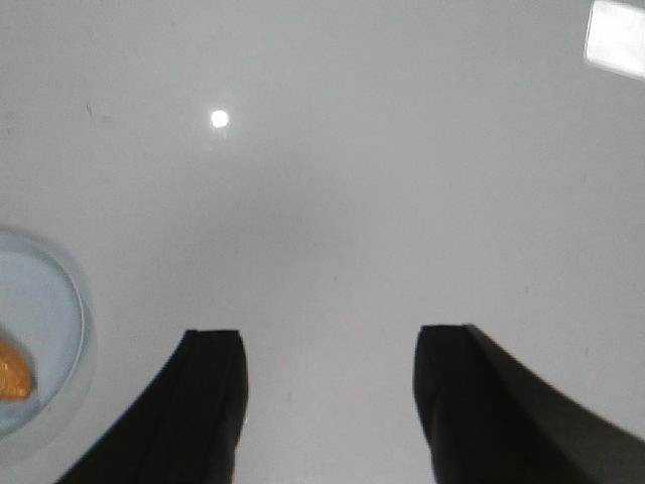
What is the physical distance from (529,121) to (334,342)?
1.071 feet

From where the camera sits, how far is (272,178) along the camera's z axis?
504mm

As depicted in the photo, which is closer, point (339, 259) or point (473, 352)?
point (473, 352)

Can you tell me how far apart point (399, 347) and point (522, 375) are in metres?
0.39

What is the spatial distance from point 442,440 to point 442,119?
49.3cm

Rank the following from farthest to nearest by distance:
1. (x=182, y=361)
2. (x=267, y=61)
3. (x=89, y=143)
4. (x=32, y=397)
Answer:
1. (x=267, y=61)
2. (x=89, y=143)
3. (x=32, y=397)
4. (x=182, y=361)

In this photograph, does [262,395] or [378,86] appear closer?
[262,395]

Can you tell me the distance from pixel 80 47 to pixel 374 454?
1.632ft

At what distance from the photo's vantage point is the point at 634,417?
46.7 centimetres

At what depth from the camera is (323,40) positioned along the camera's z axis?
1.834ft

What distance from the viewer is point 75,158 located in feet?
1.61

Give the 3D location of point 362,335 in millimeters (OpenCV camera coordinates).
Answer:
(40, 98, 466)

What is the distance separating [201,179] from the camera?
1.627 ft

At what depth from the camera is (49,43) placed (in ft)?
1.72

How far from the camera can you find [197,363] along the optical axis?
0.311 feet

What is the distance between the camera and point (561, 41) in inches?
23.27

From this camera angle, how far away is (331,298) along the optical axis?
0.47 metres

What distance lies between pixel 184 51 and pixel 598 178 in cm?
46.5

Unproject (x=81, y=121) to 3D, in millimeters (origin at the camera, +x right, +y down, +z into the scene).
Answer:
(-239, -109, 501)

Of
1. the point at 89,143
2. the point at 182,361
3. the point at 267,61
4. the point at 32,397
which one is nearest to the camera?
the point at 182,361

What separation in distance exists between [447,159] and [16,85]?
449 millimetres

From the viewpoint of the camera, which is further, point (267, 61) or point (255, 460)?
point (267, 61)

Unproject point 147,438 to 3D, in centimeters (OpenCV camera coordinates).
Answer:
(-2.6, 3.2, 7.6)
